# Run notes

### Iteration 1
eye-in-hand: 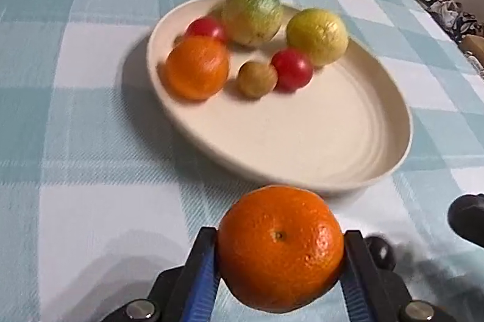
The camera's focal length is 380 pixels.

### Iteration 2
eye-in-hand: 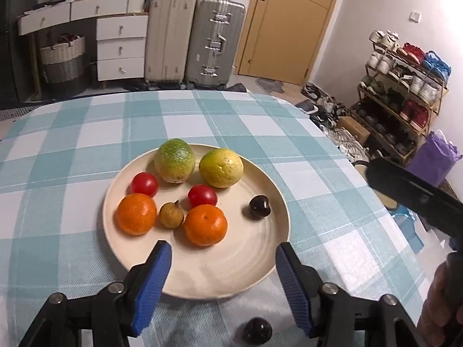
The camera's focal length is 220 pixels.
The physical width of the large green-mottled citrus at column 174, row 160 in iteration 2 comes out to 0.046 m.
